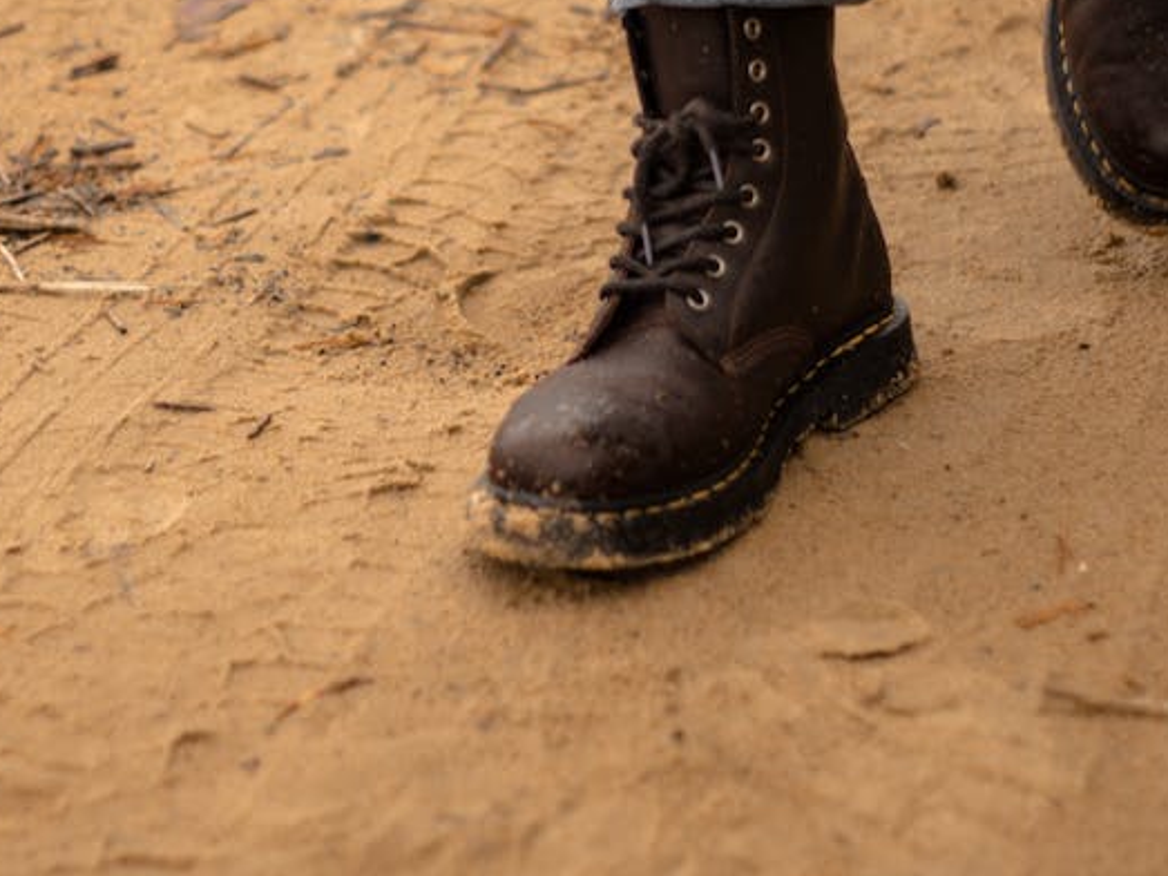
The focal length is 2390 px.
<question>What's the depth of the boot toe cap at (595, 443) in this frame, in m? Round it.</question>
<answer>0.98 m</answer>
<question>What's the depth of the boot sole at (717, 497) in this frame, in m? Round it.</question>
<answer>1.00 m</answer>
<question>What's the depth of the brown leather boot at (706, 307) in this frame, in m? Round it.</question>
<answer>1.03 m</answer>
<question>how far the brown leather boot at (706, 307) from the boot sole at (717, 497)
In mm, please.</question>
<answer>85 mm</answer>
